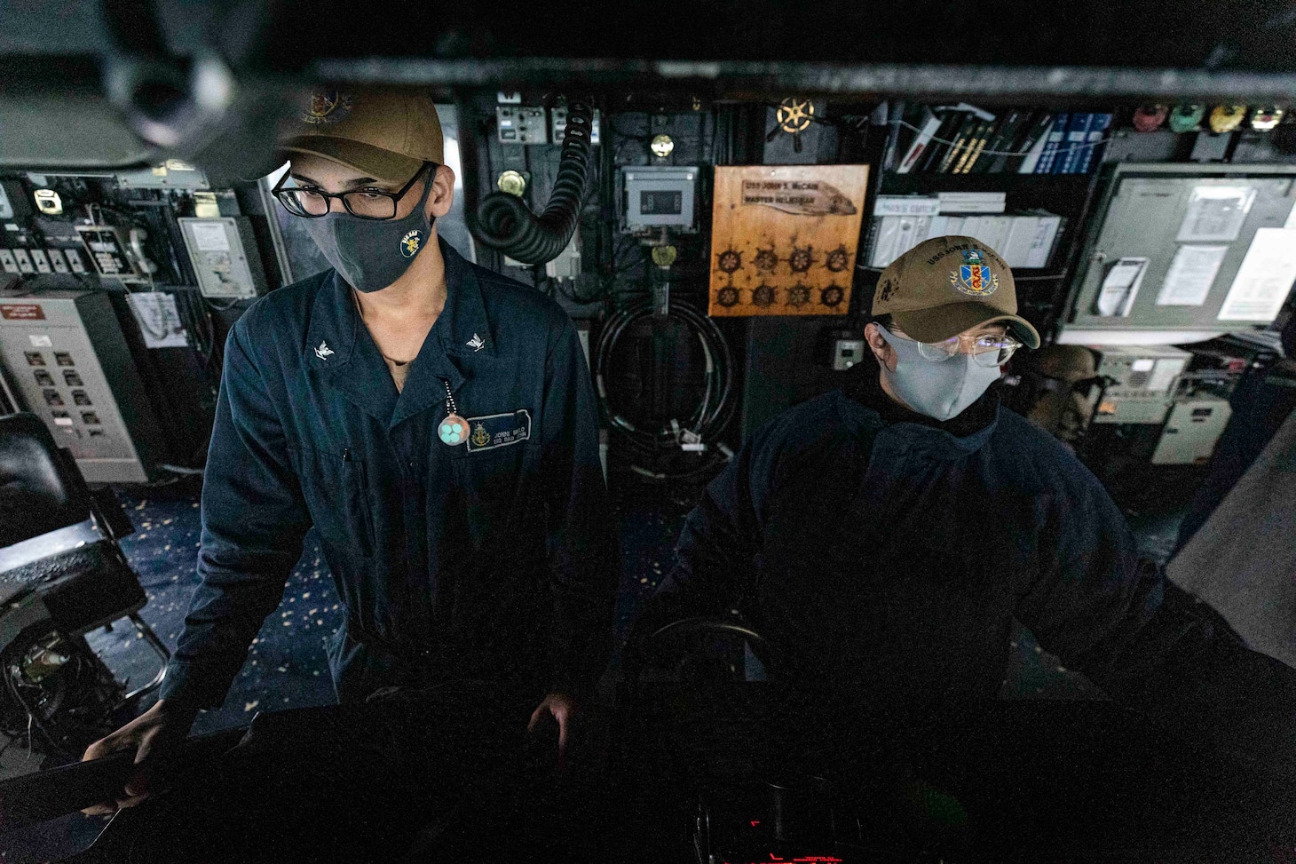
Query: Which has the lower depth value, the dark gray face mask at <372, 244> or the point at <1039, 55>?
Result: The point at <1039, 55> is nearer the lens.
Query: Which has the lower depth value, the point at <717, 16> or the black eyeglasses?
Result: The point at <717, 16> is nearer the lens.
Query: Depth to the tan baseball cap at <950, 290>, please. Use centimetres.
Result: Approximately 80.2cm.
